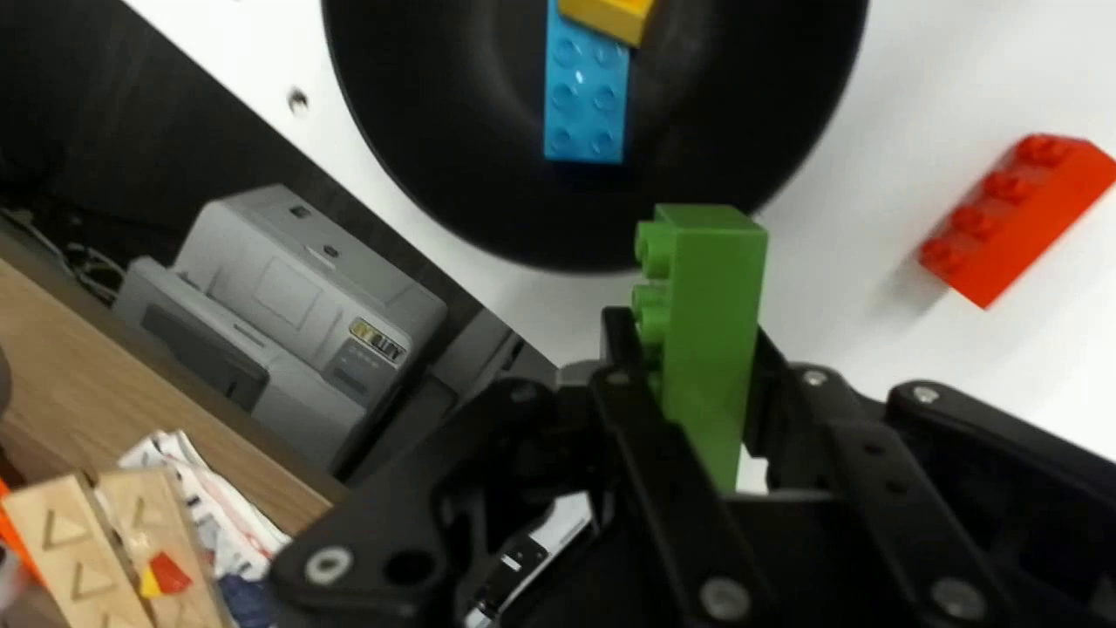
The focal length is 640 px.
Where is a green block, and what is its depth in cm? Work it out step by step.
Location: (716, 304)
Edges: (640, 339), (754, 352)
Apparent size = sqrt((754 - 640)^2 + (352 - 339)^2) = 115 px
Real size: about 2.6 cm
Distance = focal length * real size / apparent size = 640 * 2.6 / 115 = 14.5 cm
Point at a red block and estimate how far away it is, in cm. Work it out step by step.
Location: (1020, 217)
Edges: (983, 178), (1050, 245)
Apparent size = sqrt((1050 - 983)^2 + (245 - 178)^2) = 95 px
Real size: about 3.7 cm
Distance = focal length * real size / apparent size = 640 * 3.7 / 95 = 24.9 cm
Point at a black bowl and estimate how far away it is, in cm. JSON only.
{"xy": [723, 123], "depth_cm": 24.4}
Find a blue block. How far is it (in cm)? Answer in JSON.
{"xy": [585, 100], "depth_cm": 24.8}
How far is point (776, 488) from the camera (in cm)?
13.3
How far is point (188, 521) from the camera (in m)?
0.49
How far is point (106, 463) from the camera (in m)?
0.49
